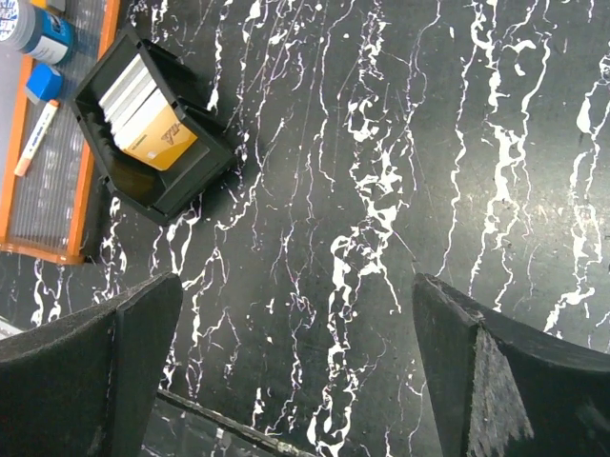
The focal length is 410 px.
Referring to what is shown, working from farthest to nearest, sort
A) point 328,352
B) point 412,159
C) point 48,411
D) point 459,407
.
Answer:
point 328,352, point 412,159, point 459,407, point 48,411

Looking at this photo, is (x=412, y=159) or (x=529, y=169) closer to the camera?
(x=529, y=169)

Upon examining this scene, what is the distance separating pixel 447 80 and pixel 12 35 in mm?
530

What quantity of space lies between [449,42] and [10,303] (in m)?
0.700

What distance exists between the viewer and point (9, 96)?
61.1 centimetres

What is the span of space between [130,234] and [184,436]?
25.2 cm

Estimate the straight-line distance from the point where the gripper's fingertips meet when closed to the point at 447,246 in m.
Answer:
0.241

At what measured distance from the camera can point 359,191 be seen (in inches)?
15.49

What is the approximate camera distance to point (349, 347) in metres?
0.388

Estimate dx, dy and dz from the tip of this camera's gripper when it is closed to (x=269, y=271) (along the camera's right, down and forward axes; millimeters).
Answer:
(-33, 26, 284)

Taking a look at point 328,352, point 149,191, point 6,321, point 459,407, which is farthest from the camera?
point 6,321

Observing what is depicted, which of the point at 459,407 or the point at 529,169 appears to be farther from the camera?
the point at 529,169

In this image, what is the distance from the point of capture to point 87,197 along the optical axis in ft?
1.782

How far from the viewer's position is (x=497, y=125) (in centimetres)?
34.2

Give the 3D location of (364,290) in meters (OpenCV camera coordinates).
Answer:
(0.056, 0.058, 0.385)

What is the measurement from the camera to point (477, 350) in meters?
0.089

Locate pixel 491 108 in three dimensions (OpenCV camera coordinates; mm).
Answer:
(158, -102, 345)

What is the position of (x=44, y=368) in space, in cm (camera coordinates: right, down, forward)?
(-4.7, 2.5, 7.4)

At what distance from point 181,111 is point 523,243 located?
12.82 inches

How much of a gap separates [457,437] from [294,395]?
33.2cm

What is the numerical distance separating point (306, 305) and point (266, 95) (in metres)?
0.227

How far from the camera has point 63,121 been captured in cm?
58.7

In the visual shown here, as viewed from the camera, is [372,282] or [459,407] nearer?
[459,407]

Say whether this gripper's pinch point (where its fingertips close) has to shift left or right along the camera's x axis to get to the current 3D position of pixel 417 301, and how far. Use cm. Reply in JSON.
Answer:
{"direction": "right", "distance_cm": 4.2}

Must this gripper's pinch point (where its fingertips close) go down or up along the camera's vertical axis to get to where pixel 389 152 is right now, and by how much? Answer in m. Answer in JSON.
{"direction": "up", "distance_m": 0.090}

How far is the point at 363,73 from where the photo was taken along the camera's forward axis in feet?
1.311

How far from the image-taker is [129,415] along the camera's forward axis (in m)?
0.107
